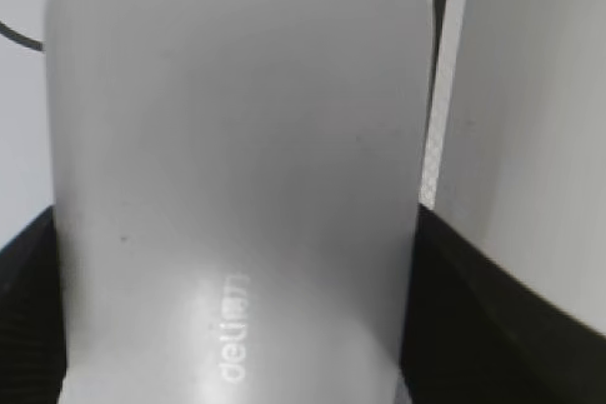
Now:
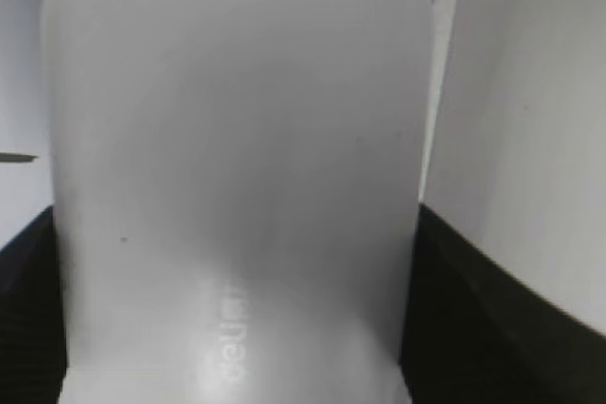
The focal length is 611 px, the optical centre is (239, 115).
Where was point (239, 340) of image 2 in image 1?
moved
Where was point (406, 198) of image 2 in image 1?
moved
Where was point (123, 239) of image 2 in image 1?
moved
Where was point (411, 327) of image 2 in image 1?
on the gripper
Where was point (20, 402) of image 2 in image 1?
on the gripper
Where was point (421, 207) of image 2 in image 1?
on the gripper
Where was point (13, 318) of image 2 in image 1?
on the gripper
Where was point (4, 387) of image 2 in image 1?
on the gripper
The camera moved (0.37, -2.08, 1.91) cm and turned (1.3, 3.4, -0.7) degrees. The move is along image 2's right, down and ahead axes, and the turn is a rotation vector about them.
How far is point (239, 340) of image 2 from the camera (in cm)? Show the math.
Match in image 1: it moved, so can't triangulate
Estimated depth ≈ 10.5 cm
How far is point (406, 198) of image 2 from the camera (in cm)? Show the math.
Match in image 1: it moved, so can't triangulate
Estimated depth ≈ 10.1 cm
